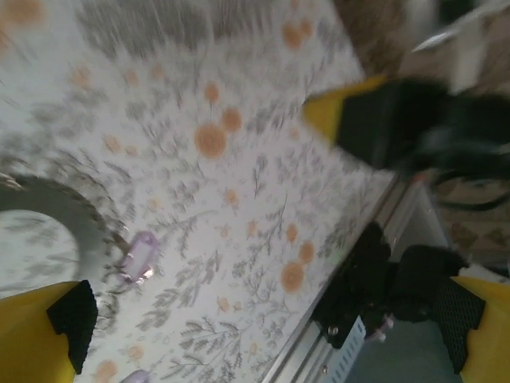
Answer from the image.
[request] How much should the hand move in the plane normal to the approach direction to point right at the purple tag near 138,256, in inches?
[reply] Go 4.5 in left and 5.7 in down.
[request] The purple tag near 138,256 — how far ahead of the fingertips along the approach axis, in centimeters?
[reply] 18.5 cm forward.
